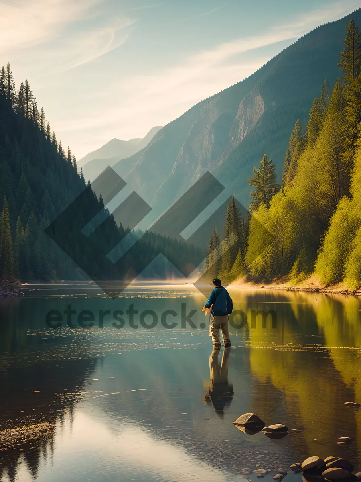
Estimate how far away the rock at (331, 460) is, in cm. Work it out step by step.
Edge pixels: (325, 463), (338, 457)
Real size ≈ 19.8 cm
Apparent size = √((338 − 325)² + (463 − 457)²) = 14 px
Focal length ≈ 520 px
Distance from the camera = focal length × real size ÷ apparent size = 520 × 19.8 ÷ 14 = 735.4 cm
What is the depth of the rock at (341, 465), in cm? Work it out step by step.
Edge pixels: (324, 461), (353, 466)
Real size ≈ 40.0 cm
Apparent size = √((353 − 324)² + (466 − 461)²) = 29 px
Distance from the camera = focal length × real size ÷ apparent size = 520 × 40.0 ÷ 29 = 717.2 cm
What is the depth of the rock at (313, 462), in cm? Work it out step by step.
Edge pixels: (301, 465), (324, 461)
Real size ≈ 32.9 cm
Apparent size = √((324 − 301)² + (465 − 461)²) = 23 px
Distance from the camera = focal length × real size ÷ apparent size = 520 × 32.9 ÷ 23 = 743.8 cm
